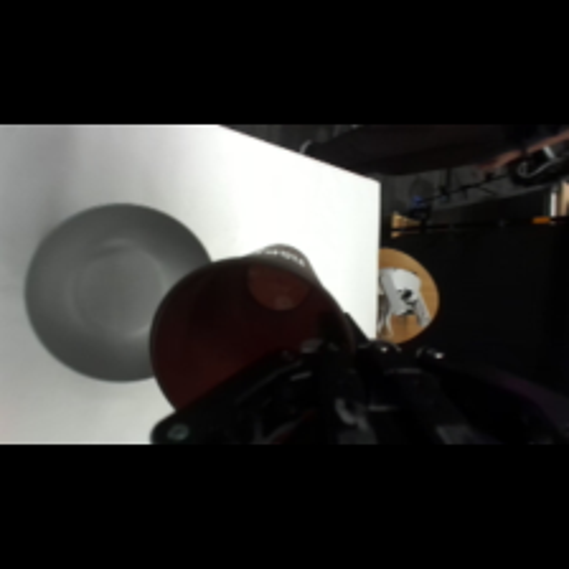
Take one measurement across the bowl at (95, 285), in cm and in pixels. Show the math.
Physical size ≈ 16.2 cm
Edge pixels: (69, 364), (146, 206)
Apparent size = √((146 - 69)² + (364 - 206)²) = 176 px
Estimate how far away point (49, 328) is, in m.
0.274
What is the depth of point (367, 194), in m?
0.594
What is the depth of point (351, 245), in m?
0.569
